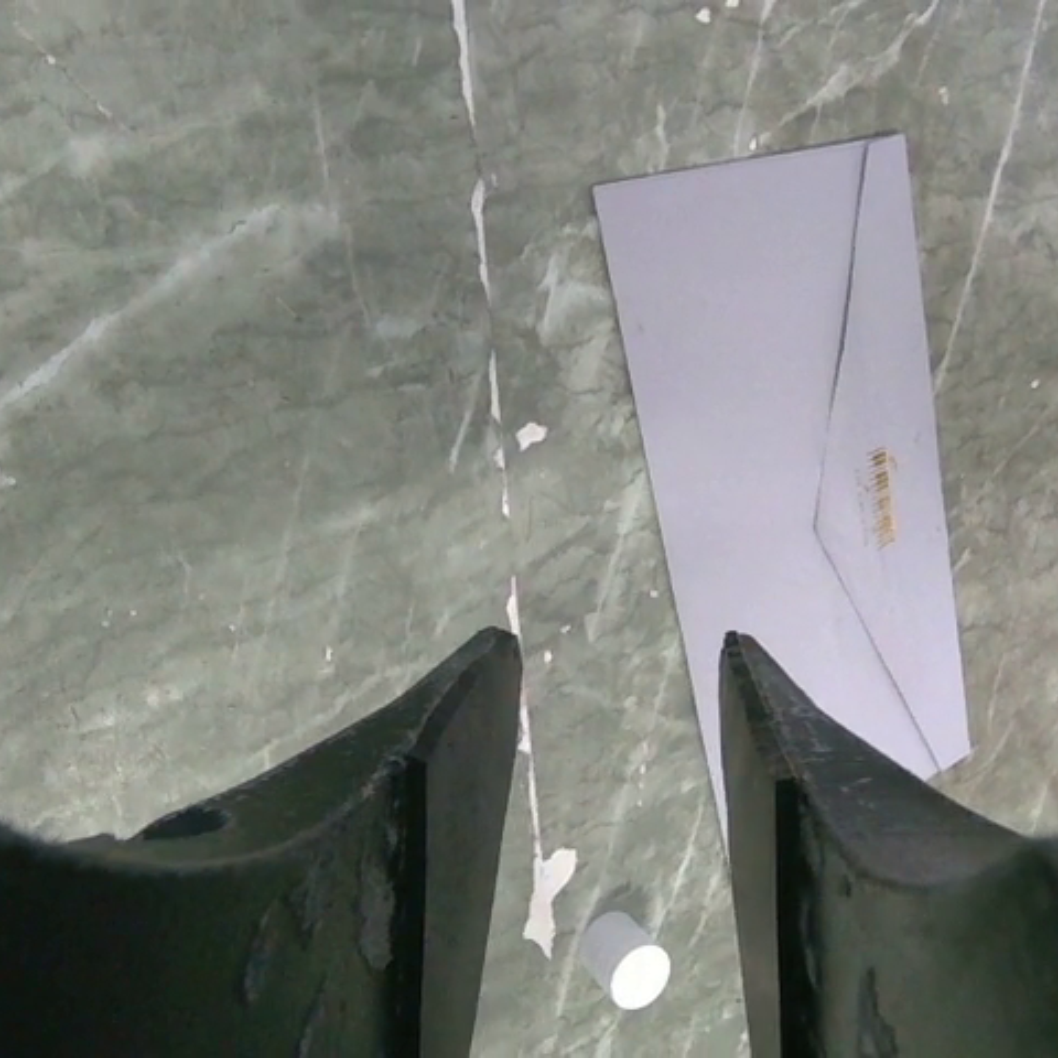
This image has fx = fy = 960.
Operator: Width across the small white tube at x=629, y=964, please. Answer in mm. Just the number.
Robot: 20
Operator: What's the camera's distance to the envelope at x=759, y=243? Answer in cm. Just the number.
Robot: 27.4
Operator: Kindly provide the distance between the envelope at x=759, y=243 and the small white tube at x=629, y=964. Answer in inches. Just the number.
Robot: 8.2
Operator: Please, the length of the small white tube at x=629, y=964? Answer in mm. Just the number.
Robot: 28
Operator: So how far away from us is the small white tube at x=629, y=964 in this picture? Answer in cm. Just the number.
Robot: 26.9
